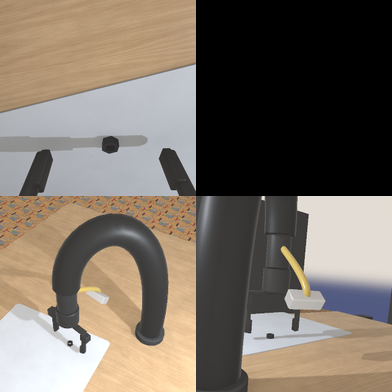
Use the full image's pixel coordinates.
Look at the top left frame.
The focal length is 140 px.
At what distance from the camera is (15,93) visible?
0.116m

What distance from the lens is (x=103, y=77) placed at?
0.353 feet

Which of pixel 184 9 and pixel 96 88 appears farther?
pixel 96 88

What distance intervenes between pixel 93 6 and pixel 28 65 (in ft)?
0.197

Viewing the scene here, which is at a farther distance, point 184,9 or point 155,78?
point 155,78

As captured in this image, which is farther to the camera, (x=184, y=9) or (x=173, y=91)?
(x=173, y=91)

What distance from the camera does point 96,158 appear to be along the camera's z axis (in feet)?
0.539

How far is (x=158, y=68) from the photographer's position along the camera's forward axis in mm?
103

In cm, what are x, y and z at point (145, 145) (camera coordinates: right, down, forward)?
(5.3, 5.3, 15.1)

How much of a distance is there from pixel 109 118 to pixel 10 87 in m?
0.086

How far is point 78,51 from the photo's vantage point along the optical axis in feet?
0.317

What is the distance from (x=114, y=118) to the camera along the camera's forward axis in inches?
5.08

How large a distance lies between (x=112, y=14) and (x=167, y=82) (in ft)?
0.209

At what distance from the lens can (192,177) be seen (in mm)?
189

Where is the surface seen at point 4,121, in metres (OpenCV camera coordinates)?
(-0.086, 0.022, 0.132)

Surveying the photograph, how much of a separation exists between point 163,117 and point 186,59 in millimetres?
55

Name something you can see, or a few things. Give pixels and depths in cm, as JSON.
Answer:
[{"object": "nut", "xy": [110, 141], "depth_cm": 13.6}]

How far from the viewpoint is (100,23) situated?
0.087 meters
